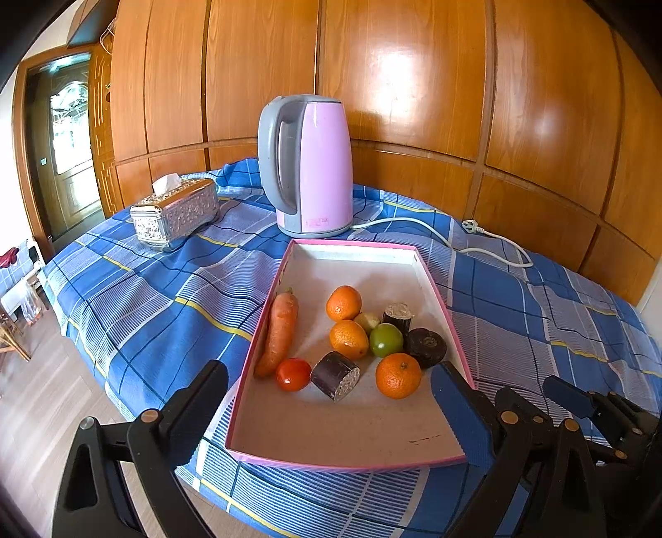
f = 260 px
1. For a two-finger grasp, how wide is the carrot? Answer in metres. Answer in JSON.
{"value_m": 0.023}
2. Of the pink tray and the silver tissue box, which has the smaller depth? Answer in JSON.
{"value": "pink tray"}
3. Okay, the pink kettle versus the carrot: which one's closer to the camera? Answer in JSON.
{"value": "carrot"}
